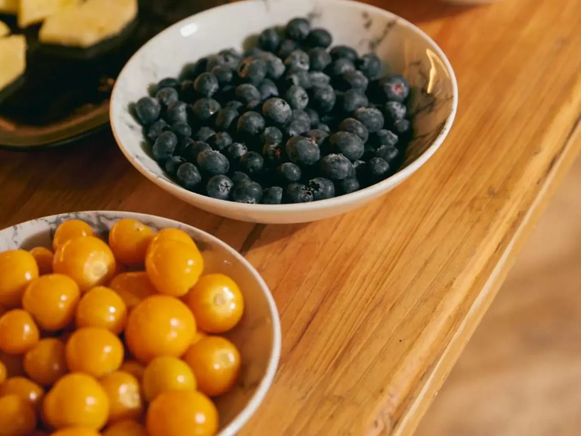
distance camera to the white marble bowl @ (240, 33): 28 inches
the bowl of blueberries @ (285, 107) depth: 26 inches
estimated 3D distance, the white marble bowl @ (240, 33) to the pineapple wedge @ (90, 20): 4 inches
